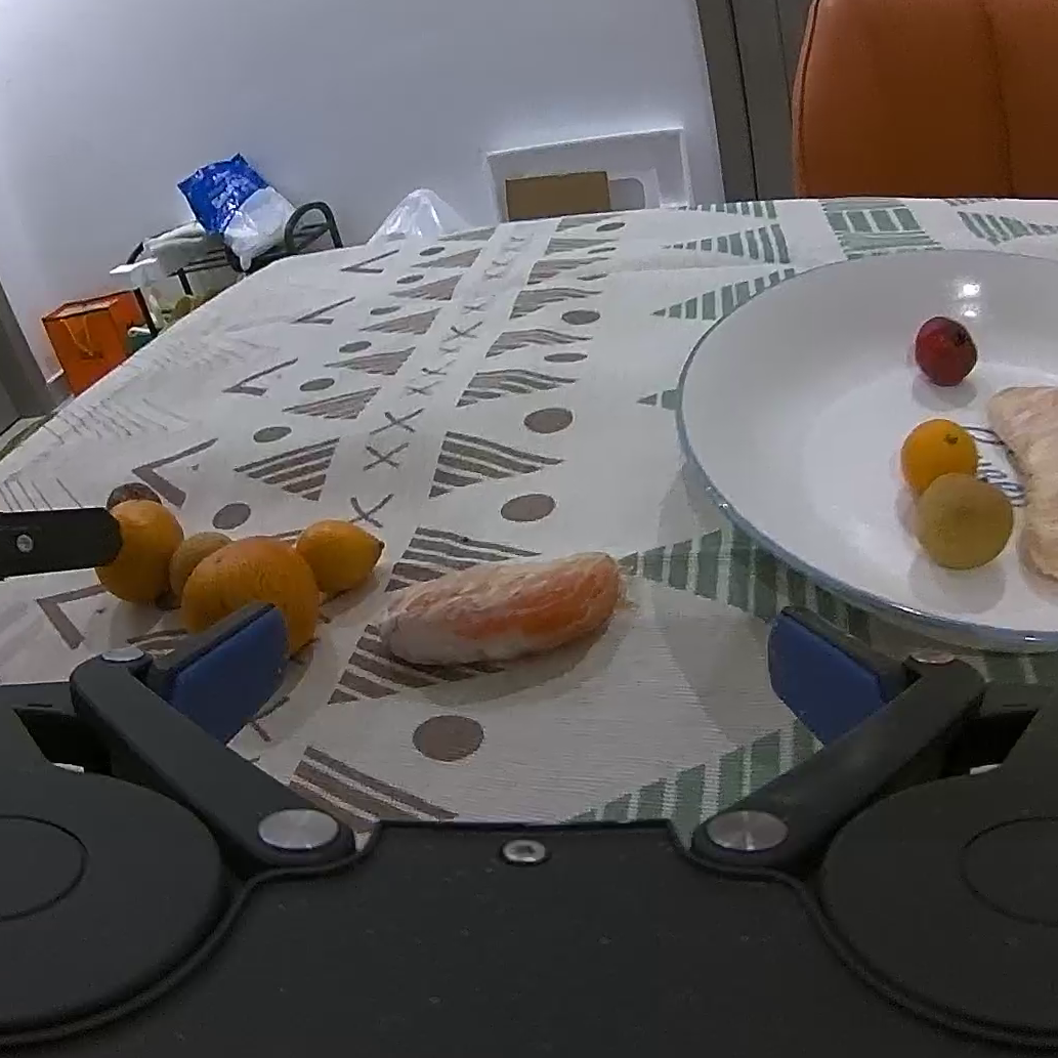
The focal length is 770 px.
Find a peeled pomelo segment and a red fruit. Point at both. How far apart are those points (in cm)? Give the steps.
Peeled pomelo segment: pixel (506, 608), depth ≈ 19.6 cm
Red fruit: pixel (946, 352), depth ≈ 24.7 cm
Gap across the image ≈ 17.4 cm
Depth gap = 24.7 − 19.6 = 5.1 cm
Total distance = √(gap across the image² + depth gap²) = √(17.4² + 5.1²) = 18.1 cm
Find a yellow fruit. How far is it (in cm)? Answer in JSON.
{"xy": [962, 521], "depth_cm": 17.5}
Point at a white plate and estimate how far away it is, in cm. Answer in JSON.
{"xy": [729, 407], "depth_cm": 23.6}
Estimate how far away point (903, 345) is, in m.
0.267
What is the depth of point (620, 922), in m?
0.047
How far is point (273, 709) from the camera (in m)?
0.203
